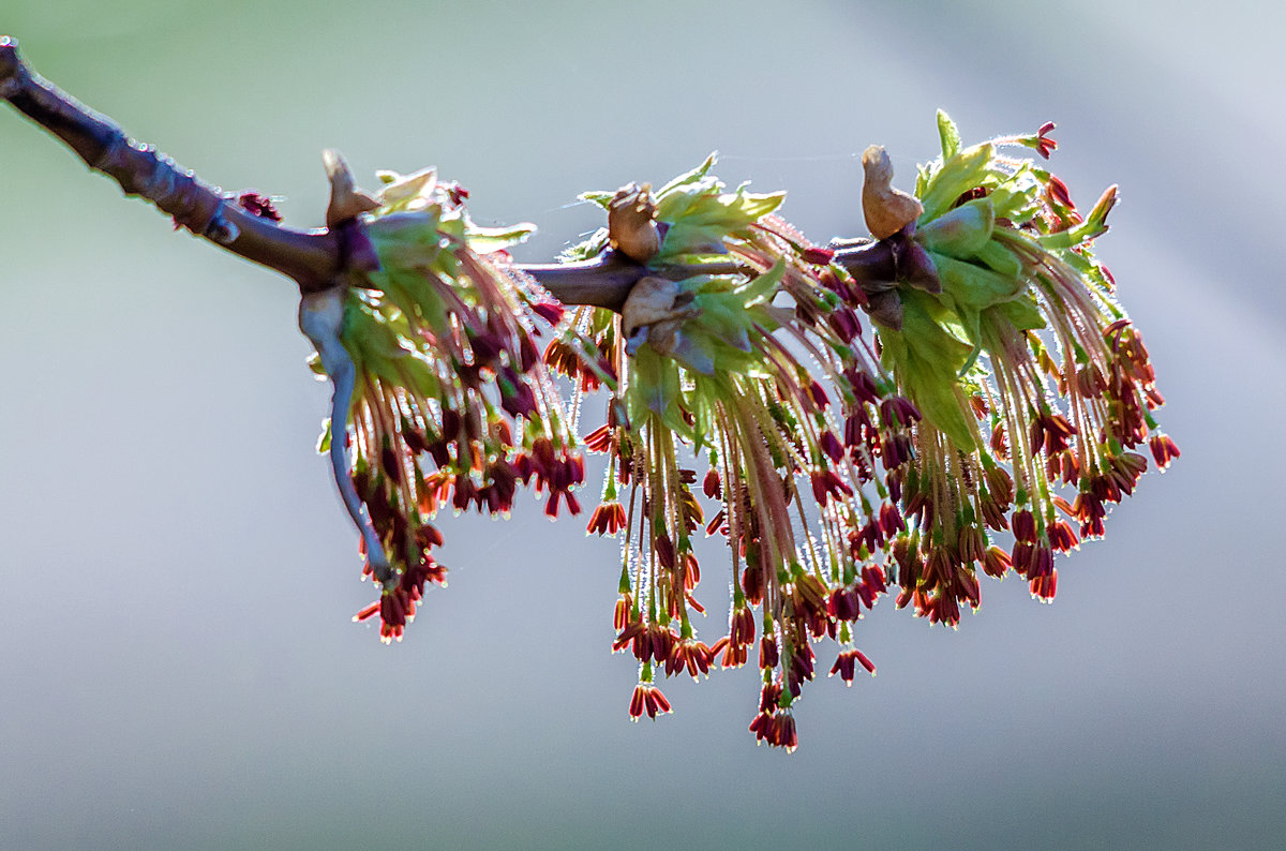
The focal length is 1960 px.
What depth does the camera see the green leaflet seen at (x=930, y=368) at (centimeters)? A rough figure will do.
13 centimeters

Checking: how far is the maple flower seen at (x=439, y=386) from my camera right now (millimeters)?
111 millimeters

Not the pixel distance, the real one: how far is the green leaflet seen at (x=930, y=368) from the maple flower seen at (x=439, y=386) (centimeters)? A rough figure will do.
3 centimeters

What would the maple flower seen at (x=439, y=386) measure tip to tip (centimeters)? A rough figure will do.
3 centimeters

